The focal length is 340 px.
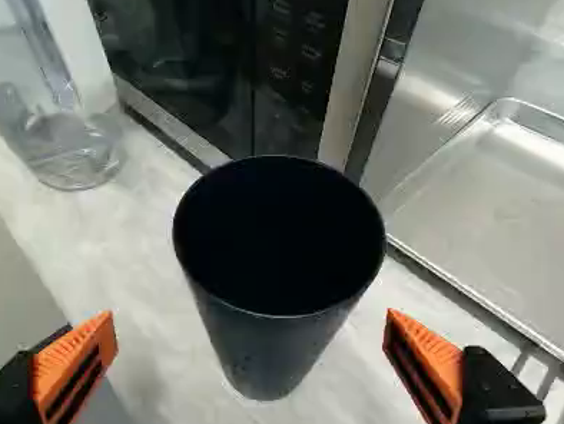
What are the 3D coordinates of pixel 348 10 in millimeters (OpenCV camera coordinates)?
(31, -95, 175)

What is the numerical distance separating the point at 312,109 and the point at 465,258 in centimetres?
22.4

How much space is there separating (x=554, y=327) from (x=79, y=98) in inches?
16.29

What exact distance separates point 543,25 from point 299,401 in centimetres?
53.9

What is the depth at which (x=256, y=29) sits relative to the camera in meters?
0.220

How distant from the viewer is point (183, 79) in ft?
1.018

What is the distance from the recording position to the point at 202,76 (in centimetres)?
28.8

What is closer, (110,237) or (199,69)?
(199,69)

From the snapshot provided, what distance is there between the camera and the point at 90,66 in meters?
0.227

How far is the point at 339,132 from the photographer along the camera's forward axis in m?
0.216

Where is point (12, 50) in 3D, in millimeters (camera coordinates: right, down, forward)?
(-202, -121, 245)

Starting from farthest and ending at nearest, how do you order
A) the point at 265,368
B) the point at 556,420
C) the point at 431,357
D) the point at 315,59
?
the point at 556,420 > the point at 315,59 > the point at 265,368 > the point at 431,357

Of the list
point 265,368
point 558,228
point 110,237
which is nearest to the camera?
point 265,368

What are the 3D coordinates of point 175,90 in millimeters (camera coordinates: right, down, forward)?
(-104, -116, 332)

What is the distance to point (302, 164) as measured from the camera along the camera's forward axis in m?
0.177

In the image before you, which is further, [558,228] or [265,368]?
[558,228]

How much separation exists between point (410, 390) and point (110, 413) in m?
1.069

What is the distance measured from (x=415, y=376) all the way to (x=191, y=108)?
288mm

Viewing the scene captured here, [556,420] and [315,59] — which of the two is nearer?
[315,59]

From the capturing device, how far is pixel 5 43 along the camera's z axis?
24.1 centimetres

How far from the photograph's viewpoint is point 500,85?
1.510 ft

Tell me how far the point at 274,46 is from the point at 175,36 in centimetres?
11.4

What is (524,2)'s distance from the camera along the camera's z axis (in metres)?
0.319
